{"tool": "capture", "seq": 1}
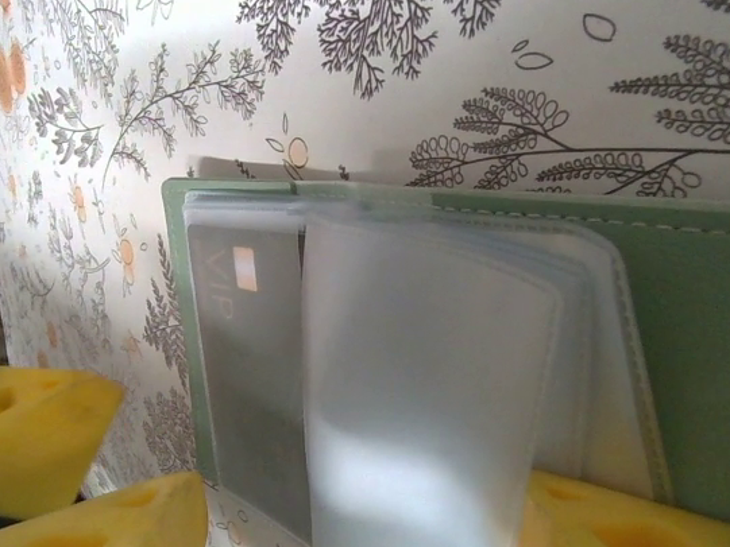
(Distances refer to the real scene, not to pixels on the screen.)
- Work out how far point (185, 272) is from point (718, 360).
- 13.2 centimeters
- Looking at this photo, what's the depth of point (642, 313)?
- 7.5 centimeters
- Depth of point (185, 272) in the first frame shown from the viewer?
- 15.6 centimeters
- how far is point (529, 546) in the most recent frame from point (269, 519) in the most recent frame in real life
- 10.6 centimeters
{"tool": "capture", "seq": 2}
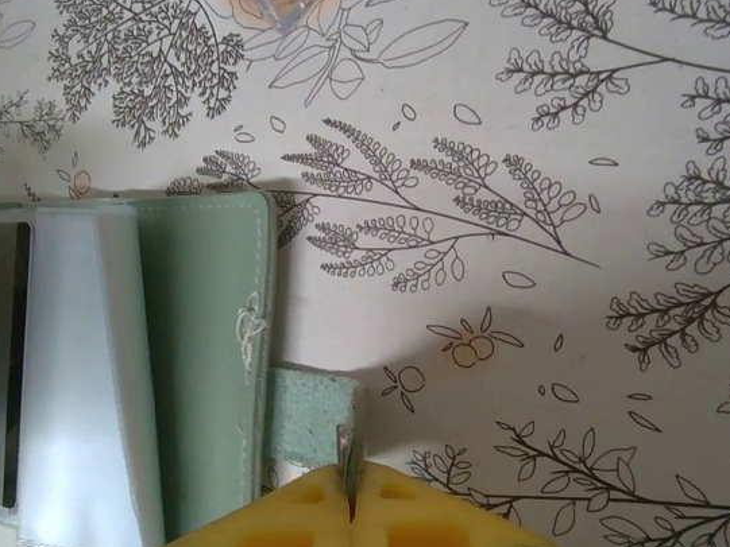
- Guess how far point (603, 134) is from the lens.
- 10.3 centimeters
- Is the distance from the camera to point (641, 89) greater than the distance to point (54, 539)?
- no
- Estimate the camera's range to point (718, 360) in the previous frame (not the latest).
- 6.9 centimeters
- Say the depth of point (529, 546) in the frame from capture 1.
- 7.8 centimeters
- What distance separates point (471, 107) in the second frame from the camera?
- 11.4 centimeters
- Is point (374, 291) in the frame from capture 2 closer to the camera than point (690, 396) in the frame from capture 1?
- no
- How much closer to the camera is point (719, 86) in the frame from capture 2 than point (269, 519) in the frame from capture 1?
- 6.5 centimeters
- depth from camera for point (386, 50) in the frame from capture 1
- 10.5 centimeters
